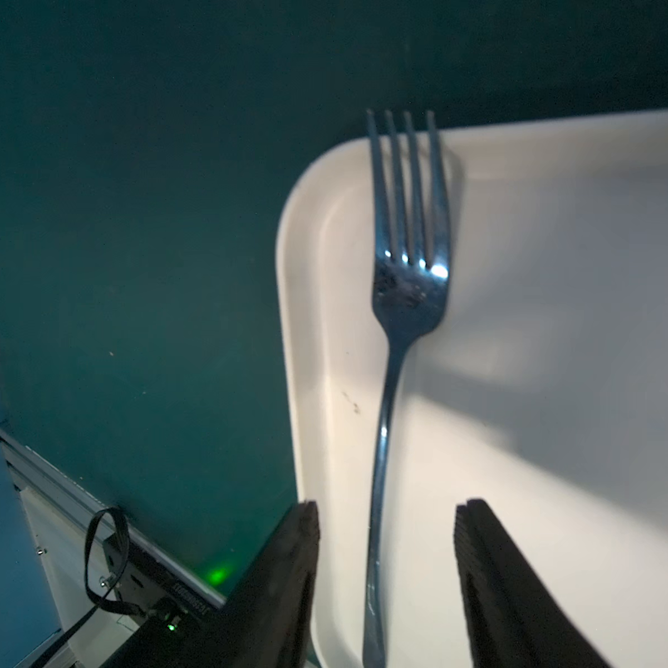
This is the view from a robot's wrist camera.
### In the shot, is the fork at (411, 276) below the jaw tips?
No.

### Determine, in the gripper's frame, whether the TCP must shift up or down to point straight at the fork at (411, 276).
Go up.

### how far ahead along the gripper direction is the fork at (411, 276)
About 4.2 cm.

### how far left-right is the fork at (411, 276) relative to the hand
It's 0.5 cm right.

